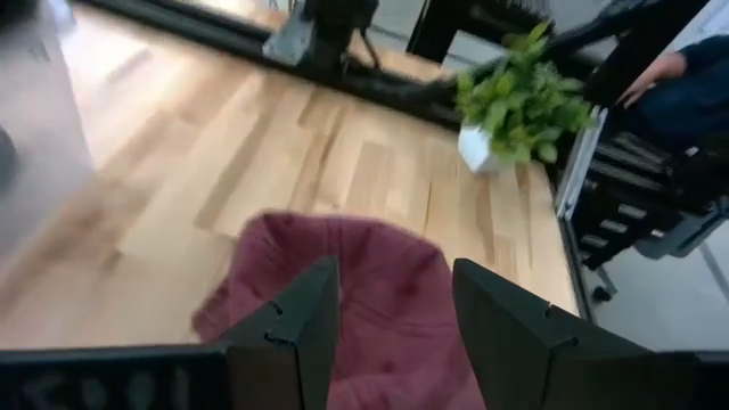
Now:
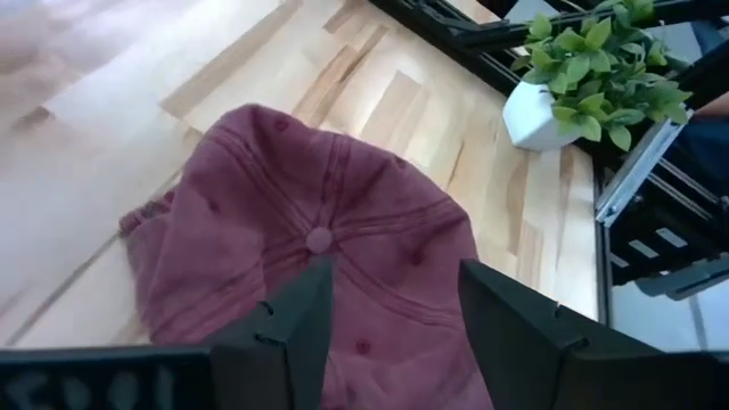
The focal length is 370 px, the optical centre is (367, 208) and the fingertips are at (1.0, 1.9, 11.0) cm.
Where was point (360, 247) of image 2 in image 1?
[367, 293]
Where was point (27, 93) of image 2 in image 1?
[103, 243]
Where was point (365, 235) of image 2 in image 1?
[367, 284]
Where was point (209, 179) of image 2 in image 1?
[249, 274]
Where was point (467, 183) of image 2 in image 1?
[441, 218]
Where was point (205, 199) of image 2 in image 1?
[250, 290]
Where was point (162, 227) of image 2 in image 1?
[226, 316]
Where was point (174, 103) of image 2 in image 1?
[203, 220]
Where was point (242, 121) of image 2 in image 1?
[259, 225]
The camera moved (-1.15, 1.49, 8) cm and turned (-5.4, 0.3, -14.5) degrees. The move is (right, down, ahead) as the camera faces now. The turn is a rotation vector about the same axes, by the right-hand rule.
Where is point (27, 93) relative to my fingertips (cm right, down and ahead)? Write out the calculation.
Match in image 1: (103, 243)
Lens distortion: small
Corrected for the turn = (103, 243) rotated by (5.4, -0.3, 14.5) degrees = (103, 141)
Disparity in x = 103 − 27 = 76 px
Pixels from centre = 103 − 367 = -264 px
Depth = (focal length × move right − pixels from centre × move ahead) / disparity = (370 × (-1.15) − (-264) × 8) / 76 = (-425.5 − (-2112)) / 76 = 1686.5 / 76 = 22.2 cm
Right of the camera ≈ -20.7 cm
Down from the camera ≈ -6.9 cm
Offset = (right, down, depth) − fingertips = (-20.7, -6.9, 22.2) − (1.0, 1.9, 11.0) = (-21.7, -8.8, 11.2) cm
If I closed now, would that point be between the fingertips? no
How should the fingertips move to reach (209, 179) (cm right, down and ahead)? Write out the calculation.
Match in image 1: (249, 274)
Lens distortion: small
Corrected for the turn = (249, 274) rotated by (5.4, -0.3, 14.5) degrees = (240, 207)
Disparity in x = 240 − 209 = 31 px
Pixels from centre = 240 − 367 = -127 px
Depth = (focal length × move right − pixels from centre × move ahead) / disparity = (370 × (-1.15) − (-127) × 8) / 31 = (-425.5 − (-1016)) / 31 = 590.5 / 31 = 19.0 cm
Right of the camera = (x − centre x) × depth / focal length = (209 − 367) × 19.0 / 370 = -8.1 cm
Down from the camera = (y − centre y) × depth / focal length = (179 − 208) × 19.0 / 370 = -1.5 cm
Offset = (right, down, depth) − fingertips = (-8.1, -1.5, 19.0) − (1.0, 1.9, 11.0) = (-9.1, -3.4, 8.0) cm
If I closed now, would that point be between the fingertips? no
